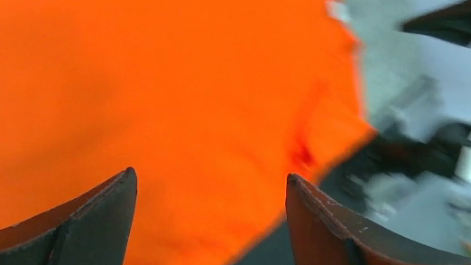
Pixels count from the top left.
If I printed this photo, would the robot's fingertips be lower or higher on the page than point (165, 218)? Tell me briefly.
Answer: In the photo, the robot's fingertips appear higher than point (165, 218).
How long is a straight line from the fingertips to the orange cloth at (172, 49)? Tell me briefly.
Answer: The orange cloth at (172, 49) is located 23.1 centimeters from the end effector's fingertips.
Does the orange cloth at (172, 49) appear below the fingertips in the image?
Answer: No.
